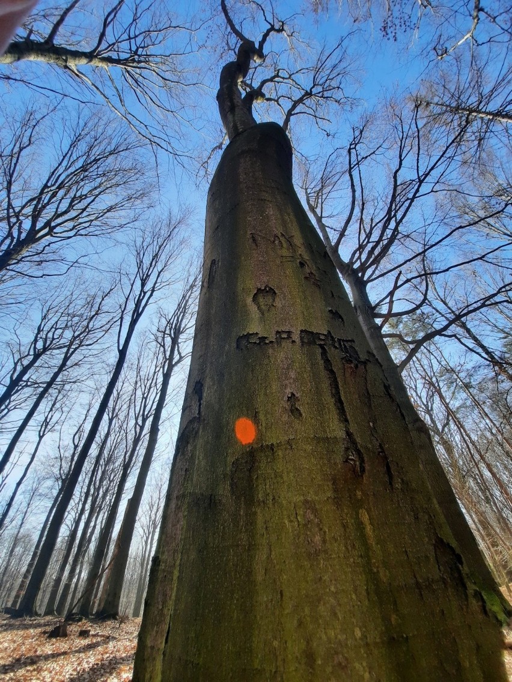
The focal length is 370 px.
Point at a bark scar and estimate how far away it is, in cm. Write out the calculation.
Location: (343, 416)
Edge pixels: (321, 345), (361, 475)
Apparent size = √((361 − 321)² + (475 − 345)²) = 136 px
Actual size ≈ 45.0 cm
Distance from the camera = focal length × actual size / apparent size = 370 × 45.0 / 136 = 122.4 cm
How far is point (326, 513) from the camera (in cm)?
109.6
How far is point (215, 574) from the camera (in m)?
1.09
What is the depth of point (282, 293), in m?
1.52
